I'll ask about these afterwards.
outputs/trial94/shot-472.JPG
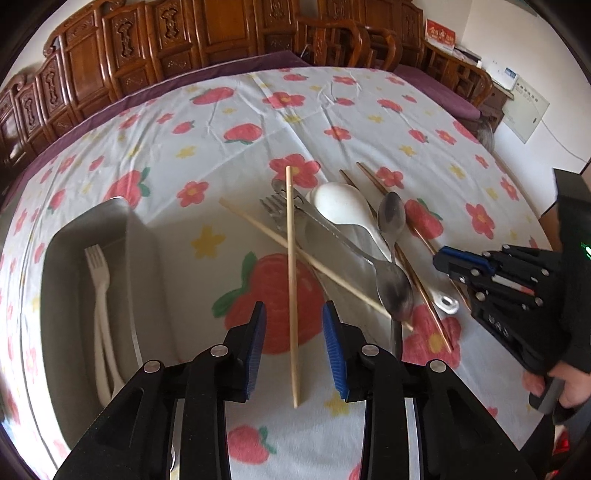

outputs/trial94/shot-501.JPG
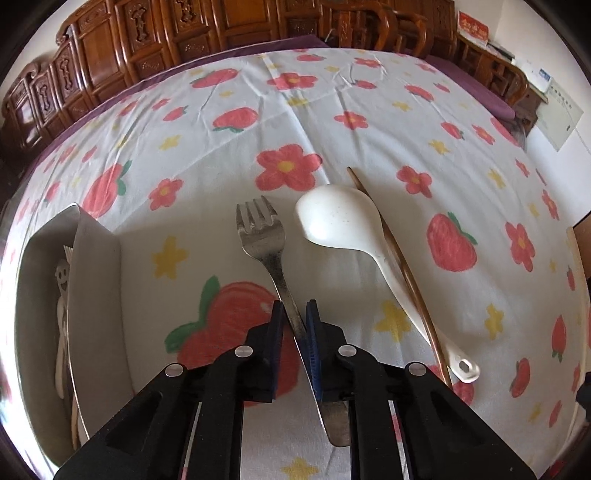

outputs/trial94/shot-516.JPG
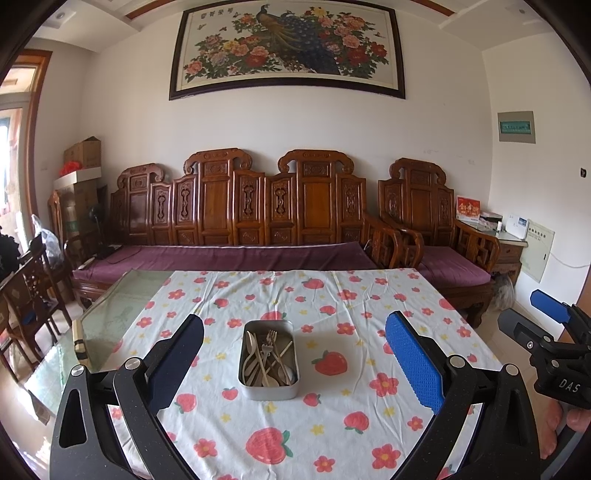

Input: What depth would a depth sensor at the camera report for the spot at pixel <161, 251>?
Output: 1.401m
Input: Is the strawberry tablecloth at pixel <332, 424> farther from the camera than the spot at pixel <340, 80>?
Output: nope
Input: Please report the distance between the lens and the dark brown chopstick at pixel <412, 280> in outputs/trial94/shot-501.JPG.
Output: 0.133m
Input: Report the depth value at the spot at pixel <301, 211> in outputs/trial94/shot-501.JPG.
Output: 0.141m
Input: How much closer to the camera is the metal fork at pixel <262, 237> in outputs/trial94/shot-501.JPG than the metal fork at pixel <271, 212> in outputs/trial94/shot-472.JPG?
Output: 0.064m
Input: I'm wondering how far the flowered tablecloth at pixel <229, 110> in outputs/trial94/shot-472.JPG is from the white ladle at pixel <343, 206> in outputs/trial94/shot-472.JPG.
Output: 0.255m
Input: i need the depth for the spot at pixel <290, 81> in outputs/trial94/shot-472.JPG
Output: 0.353m
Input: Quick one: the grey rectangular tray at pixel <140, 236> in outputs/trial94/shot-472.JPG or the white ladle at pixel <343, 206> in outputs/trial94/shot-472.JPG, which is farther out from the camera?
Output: the white ladle
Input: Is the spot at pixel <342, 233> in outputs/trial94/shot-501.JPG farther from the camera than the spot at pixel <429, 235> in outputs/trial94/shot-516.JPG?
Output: nope
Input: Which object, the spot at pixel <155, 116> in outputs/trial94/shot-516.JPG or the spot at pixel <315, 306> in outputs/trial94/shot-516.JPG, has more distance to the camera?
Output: the spot at pixel <155, 116> in outputs/trial94/shot-516.JPG
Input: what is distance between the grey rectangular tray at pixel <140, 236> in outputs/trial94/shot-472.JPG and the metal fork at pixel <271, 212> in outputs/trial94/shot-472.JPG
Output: 0.116m
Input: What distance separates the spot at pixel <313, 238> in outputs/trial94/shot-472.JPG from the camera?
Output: 0.194m
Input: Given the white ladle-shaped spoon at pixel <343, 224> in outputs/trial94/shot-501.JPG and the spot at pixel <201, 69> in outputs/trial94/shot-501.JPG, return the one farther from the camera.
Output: the spot at pixel <201, 69> in outputs/trial94/shot-501.JPG
